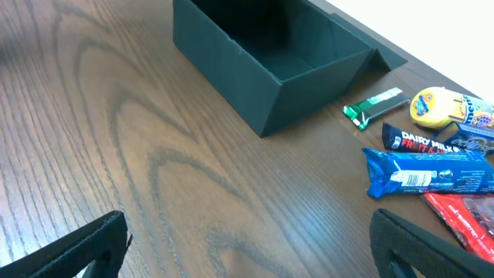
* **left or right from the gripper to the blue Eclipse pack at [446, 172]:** right
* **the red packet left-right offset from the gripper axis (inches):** 8.8 to the right
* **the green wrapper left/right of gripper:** right
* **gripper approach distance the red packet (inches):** 5.0
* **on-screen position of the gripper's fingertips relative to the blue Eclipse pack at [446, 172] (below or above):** below
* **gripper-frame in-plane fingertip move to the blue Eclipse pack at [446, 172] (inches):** 8.4 to the right and 2.8 down
